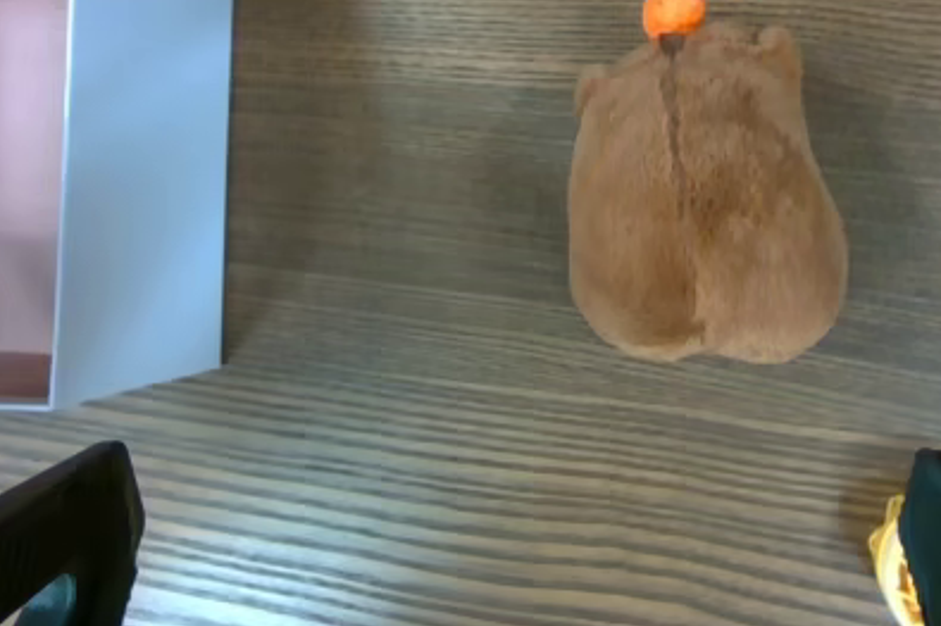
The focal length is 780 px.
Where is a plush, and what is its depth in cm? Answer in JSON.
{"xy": [706, 217], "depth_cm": 20.7}
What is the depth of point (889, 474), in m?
0.274
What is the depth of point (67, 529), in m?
0.080
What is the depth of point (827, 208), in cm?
22.3
